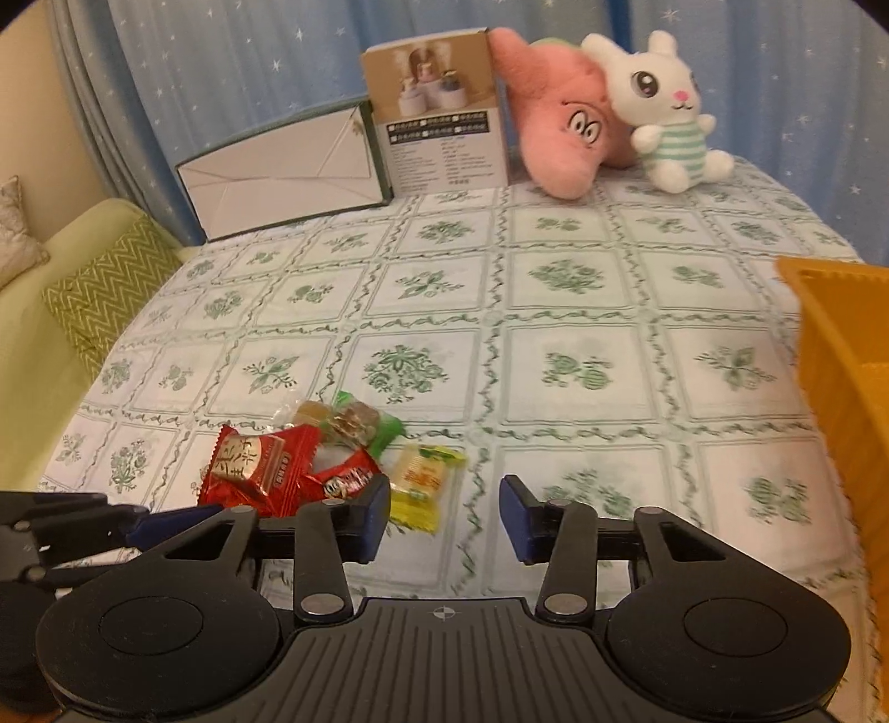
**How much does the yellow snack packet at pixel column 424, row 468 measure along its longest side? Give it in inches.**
1.6 inches.

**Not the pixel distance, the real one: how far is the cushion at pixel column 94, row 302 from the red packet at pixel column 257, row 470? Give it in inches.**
42.1 inches.

